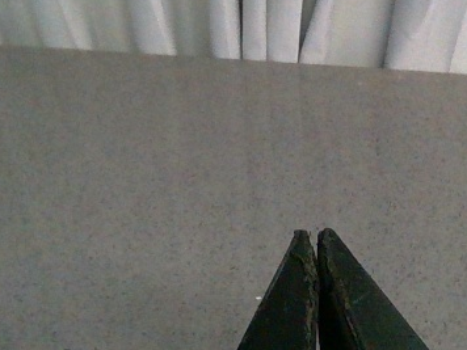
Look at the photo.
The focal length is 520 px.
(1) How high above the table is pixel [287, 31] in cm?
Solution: 5.1
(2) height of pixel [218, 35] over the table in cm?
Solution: 3.9
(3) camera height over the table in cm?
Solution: 30.4
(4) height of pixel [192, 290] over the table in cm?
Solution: 0.0
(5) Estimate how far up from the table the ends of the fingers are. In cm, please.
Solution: 22.9
